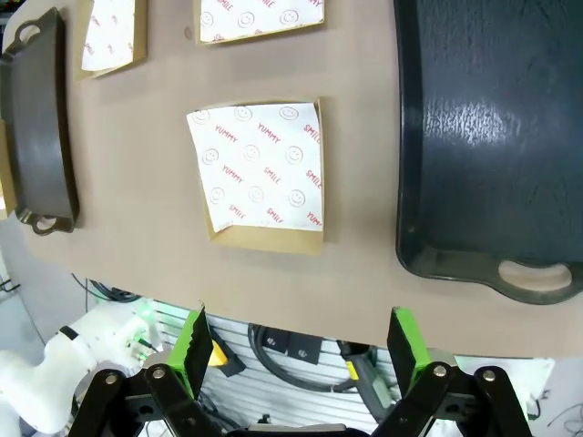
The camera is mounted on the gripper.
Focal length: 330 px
Q: Which is closer: pixel column 485, row 200, pixel column 102, row 258? Tell me briefly.
A: Pixel column 485, row 200 is nearer.
Q: Give me the range from the camera to pixel column 124, row 304. Tell me briefly.
A: It's 686 millimeters away.
Q: Estimate how far from the lens pixel column 180, row 225 is. Tell me briefly.
A: Around 394 millimeters.
Q: Work out how far pixel column 101, row 253 is from the camera's viewpoint. Tell me briefly.
A: Around 479 millimeters.
